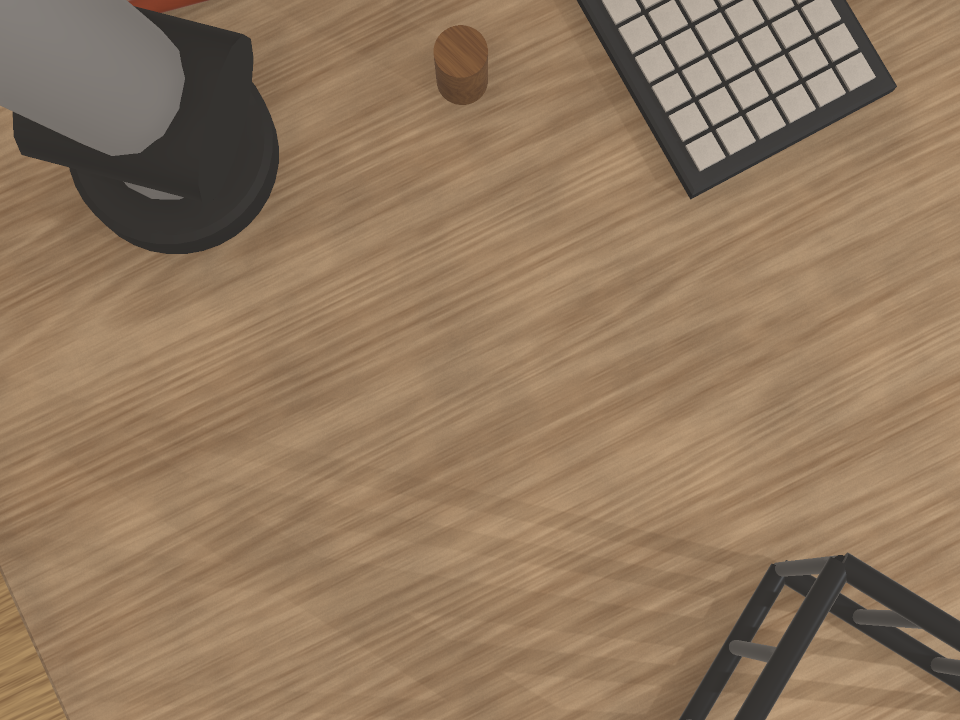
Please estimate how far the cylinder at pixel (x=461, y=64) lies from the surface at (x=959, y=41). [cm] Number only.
28.6

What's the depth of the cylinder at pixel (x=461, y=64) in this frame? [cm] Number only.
90.1

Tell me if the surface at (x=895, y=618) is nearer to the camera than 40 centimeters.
no

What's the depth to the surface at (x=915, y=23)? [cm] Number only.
95.5

